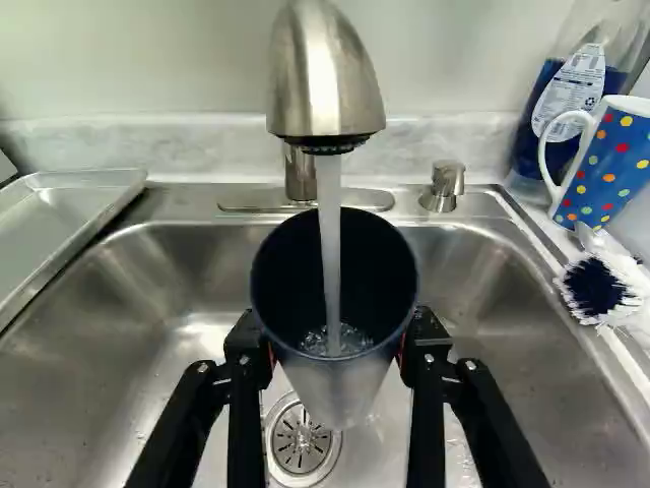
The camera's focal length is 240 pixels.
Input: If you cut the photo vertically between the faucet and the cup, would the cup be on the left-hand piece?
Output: yes
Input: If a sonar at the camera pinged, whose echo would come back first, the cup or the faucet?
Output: the cup
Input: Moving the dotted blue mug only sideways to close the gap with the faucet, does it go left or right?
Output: left
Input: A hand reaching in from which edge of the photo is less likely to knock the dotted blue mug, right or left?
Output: left
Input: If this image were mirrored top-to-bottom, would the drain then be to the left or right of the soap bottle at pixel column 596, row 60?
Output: left
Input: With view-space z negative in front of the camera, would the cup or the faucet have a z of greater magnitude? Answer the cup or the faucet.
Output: the faucet
